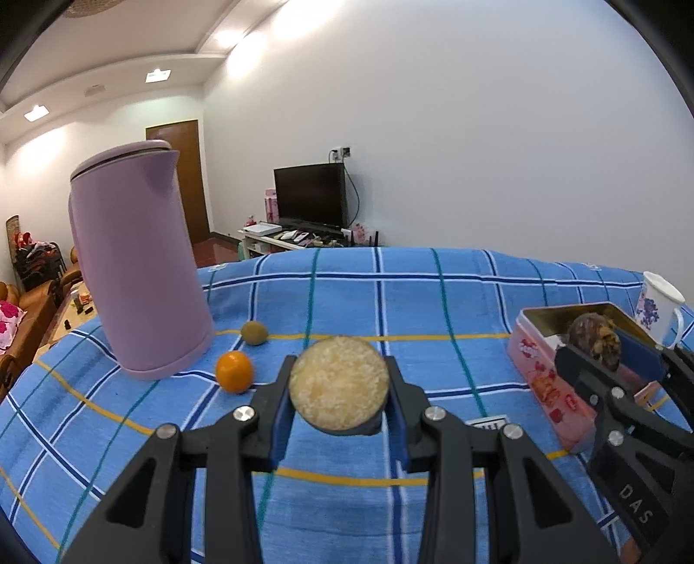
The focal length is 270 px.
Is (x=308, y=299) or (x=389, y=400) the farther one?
(x=308, y=299)

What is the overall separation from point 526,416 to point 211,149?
430.9 centimetres

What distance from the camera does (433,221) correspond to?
4.533ft

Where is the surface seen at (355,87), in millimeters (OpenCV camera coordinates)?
(107, -1380, 1346)

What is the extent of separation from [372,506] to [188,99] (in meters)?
4.919

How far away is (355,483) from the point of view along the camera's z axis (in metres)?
0.136

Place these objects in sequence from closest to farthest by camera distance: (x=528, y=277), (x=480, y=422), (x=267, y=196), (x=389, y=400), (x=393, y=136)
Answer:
(x=389, y=400) → (x=480, y=422) → (x=528, y=277) → (x=393, y=136) → (x=267, y=196)

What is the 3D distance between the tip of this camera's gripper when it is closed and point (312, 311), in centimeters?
17.2

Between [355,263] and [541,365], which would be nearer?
[541,365]

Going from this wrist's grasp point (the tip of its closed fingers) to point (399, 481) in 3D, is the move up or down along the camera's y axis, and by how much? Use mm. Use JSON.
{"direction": "down", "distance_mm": 81}

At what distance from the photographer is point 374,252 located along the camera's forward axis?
1.116ft

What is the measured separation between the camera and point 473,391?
197 millimetres

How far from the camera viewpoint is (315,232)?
187.2cm

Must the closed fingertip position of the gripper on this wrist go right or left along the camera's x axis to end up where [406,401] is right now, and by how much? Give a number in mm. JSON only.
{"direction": "right", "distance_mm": 23}

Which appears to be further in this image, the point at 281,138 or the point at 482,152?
the point at 281,138

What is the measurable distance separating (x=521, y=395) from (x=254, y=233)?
7.162 feet

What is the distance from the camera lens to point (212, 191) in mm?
3559

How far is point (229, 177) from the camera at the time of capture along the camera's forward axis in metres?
2.986

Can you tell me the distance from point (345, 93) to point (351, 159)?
501mm

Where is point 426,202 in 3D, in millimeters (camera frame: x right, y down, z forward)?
(485, -531, 1369)

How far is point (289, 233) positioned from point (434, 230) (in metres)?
1.093

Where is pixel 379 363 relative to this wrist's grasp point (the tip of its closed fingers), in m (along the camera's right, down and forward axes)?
(0.015, -0.011, -0.037)

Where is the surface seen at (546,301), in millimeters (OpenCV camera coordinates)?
(279, 6, 278)

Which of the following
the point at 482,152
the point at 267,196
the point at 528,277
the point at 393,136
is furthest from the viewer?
the point at 267,196

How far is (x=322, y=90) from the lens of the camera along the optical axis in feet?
5.003

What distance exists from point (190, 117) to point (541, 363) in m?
4.813

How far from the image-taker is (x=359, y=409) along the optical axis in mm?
83
